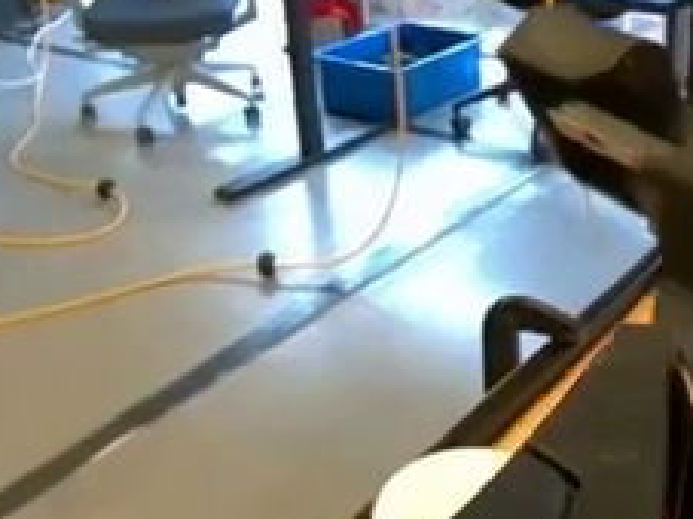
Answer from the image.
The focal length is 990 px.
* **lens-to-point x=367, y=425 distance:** 2.15 meters
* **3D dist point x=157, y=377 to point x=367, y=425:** 0.54 meters
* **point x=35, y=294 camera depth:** 2.80 meters
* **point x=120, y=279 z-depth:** 2.84 meters
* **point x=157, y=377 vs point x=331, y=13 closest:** point x=157, y=377
